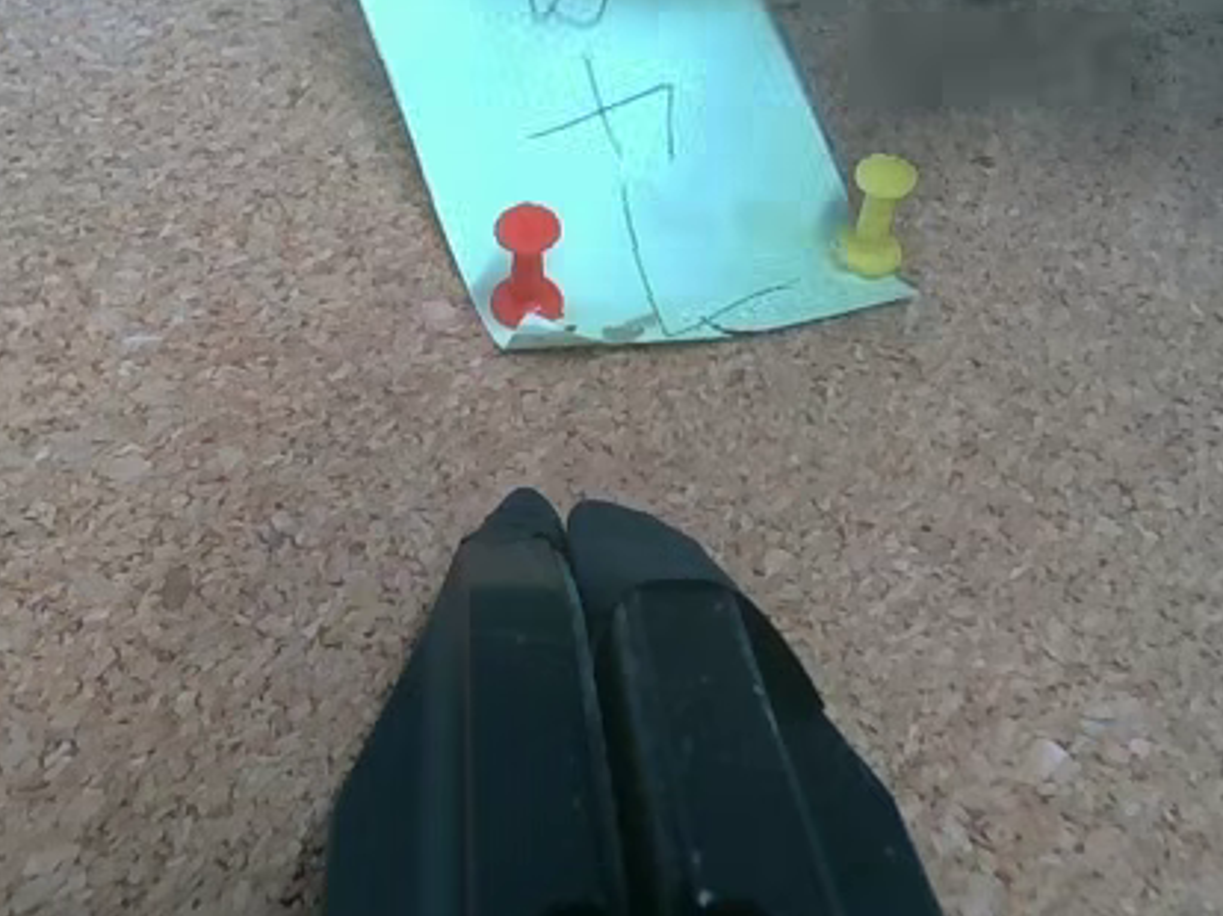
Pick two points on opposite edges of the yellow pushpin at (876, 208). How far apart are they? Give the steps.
True size ≈ 1.4 cm
Opposite edges: (865, 277), (886, 154)
Apparent size = √((886 - 865)² + (277 - 154)²) = 125 px
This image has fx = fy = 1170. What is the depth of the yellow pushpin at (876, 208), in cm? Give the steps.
Depth = focal length · true size / apparent size = 1170 · 1.4 / 125 = 13.1 cm
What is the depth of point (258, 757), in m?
0.094
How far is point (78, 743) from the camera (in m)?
0.093
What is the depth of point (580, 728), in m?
0.066
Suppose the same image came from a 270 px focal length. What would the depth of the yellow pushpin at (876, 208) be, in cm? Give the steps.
Depth = focal length · true size / apparent size = 270 · 1.4 / 125 = 3.0 cm
